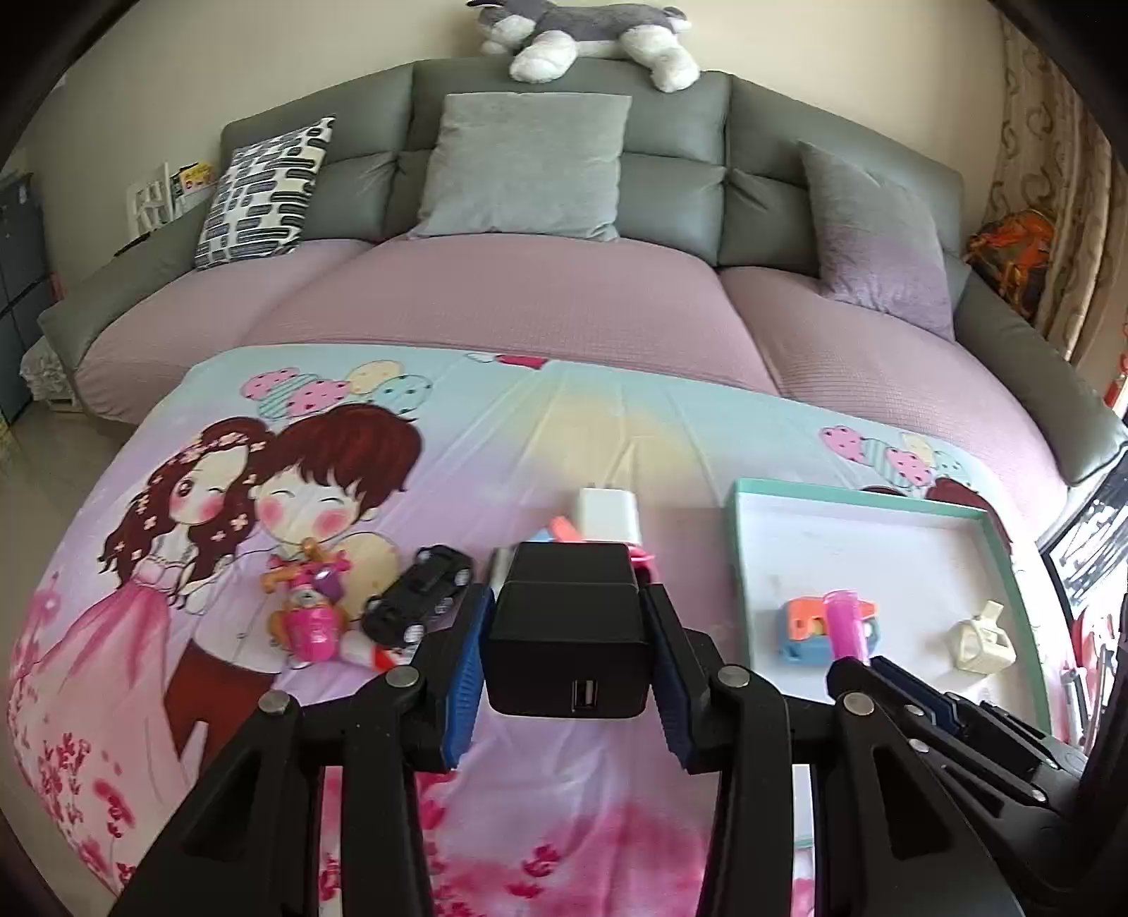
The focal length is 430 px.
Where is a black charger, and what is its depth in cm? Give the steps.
Position in the image: (565, 647)
Opposite edges: (483, 630), (646, 630)
Size in pixels = 646 - 483 = 163 px
Actual size ~ 4.0 cm
Distance = focal length * actual size / size in pixels = 430 * 4.0 / 163 = 10.6 cm
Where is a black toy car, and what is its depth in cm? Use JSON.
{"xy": [393, 618], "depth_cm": 20.6}
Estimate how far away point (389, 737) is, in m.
0.060
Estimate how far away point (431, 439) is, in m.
0.329
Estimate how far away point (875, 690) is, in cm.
11.7
